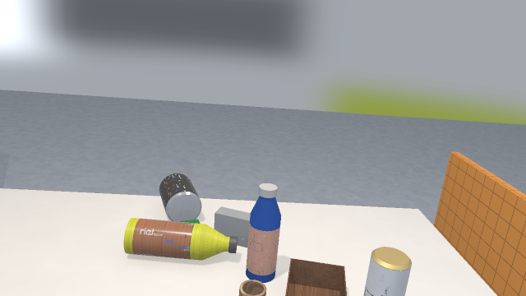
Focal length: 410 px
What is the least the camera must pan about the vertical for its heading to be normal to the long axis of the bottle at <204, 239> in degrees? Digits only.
2
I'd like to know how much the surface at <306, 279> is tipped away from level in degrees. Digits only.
90
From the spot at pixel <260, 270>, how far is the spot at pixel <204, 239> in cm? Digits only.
11.2
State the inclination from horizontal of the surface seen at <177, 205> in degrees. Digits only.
90
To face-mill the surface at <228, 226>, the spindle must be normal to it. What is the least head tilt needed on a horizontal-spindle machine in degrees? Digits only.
0
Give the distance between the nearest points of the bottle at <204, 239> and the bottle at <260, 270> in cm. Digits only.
2.5
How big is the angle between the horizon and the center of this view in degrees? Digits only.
18
